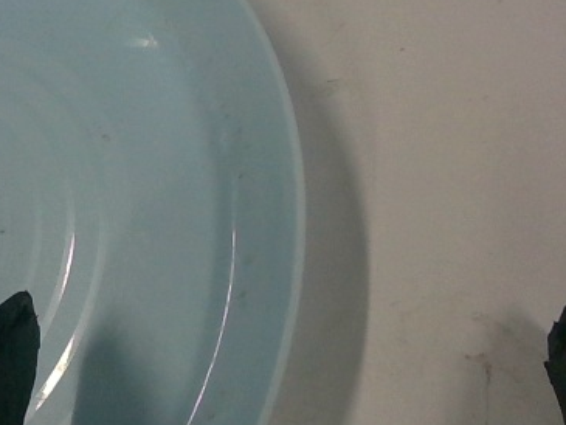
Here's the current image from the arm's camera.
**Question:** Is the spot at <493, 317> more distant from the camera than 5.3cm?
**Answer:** yes

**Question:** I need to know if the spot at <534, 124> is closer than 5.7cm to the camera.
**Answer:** no

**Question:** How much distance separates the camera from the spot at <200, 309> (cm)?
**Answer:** 11.2cm

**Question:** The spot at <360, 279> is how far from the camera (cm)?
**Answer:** 11.6cm

